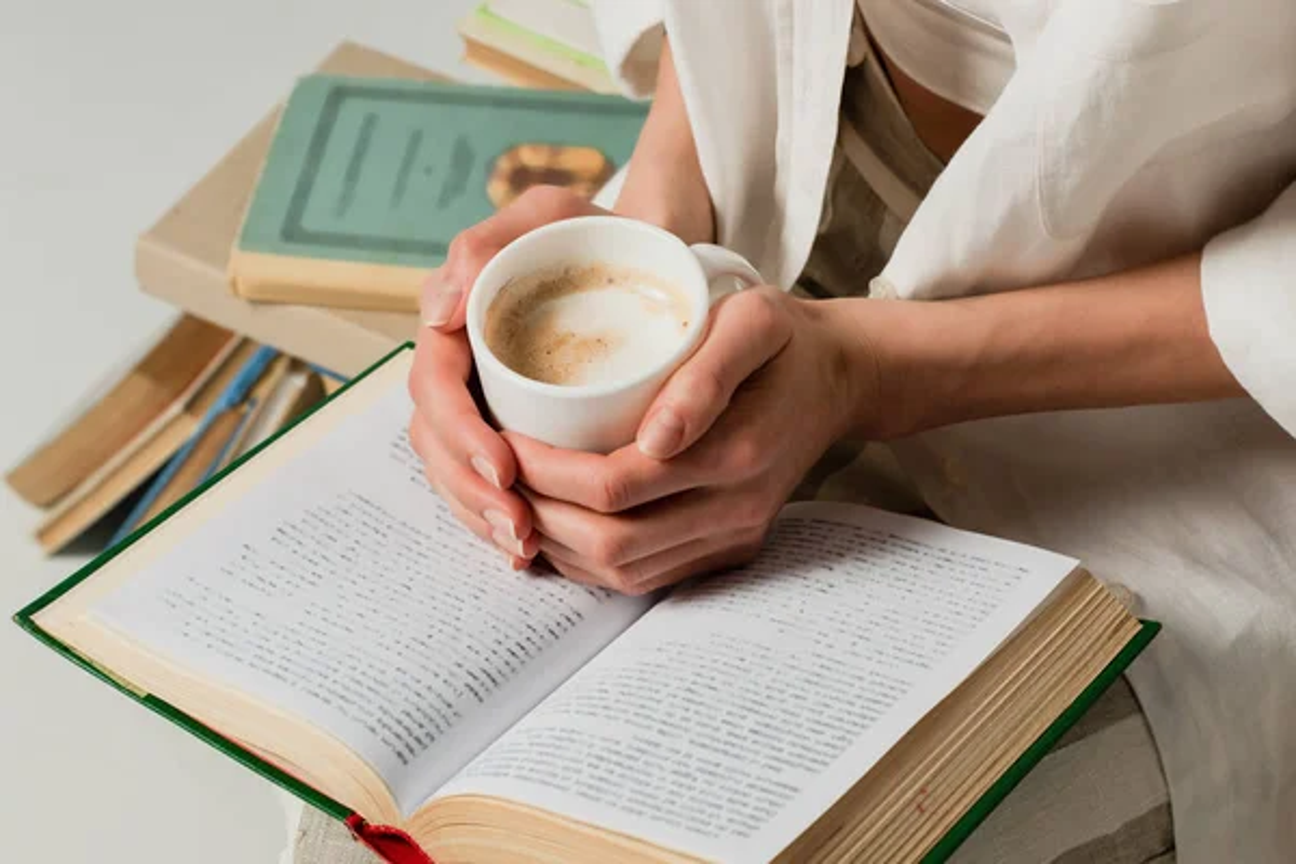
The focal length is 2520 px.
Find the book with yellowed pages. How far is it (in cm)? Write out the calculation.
Pixel: (139, 459)
Edges: (42, 547), (255, 346)
Apparent size = sqrt((255 - 42)**2 + (547 - 346)**2) = 293 px
Real size ~ 13.4 cm
Distance = focal length * real size / apparent size = 2520 * 13.4 / 293 = 115.2 cm
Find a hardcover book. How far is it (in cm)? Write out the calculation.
Pixel: (407, 180)
Edges: (234, 249), (644, 106)
Apparent size = sqrt((644 - 234)**2 + (249 - 106)**2) = 434 px
Real size ~ 18.5 cm
Distance = focal length * real size / apparent size = 2520 * 18.5 / 434 = 107.4 cm
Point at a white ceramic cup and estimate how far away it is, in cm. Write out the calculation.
Pixel: (603, 400)
Edges: (500, 424), (681, 240)
Apparent size = sqrt((681 - 500)**2 + (424 - 240)**2) = 258 px
Real size ~ 7.5 cm
Distance = focal length * real size / apparent size = 2520 * 7.5 / 258 = 73.3 cm
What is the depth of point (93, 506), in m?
1.15
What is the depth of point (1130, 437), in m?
0.83
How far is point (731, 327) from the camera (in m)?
0.72
